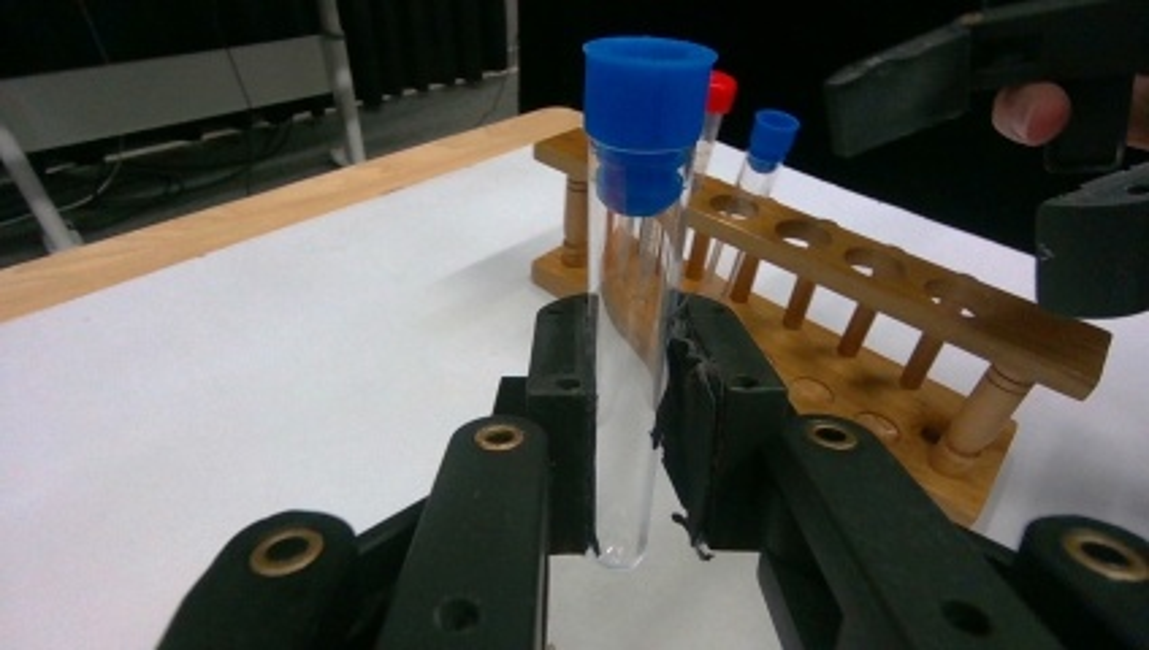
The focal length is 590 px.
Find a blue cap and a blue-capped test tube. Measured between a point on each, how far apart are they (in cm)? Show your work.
Blue cap: at (776, 125), depth: about 22.3 cm
Blue-capped test tube: at (649, 71), depth: about 5.9 cm
Offset in the image plane: about 8.5 cm
Depth offset = 22.3 - 5.9 = 16.4 cm
Distance = sqrt(offset in the image plane^2 + depth offset^2) = sqrt(8.5^2 + 16.4^2) = 18.5 cm
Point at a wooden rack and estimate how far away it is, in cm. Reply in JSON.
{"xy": [1050, 358], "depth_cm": 18.5}
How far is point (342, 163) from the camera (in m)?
1.803
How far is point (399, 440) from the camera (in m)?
0.252
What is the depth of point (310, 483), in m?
0.233
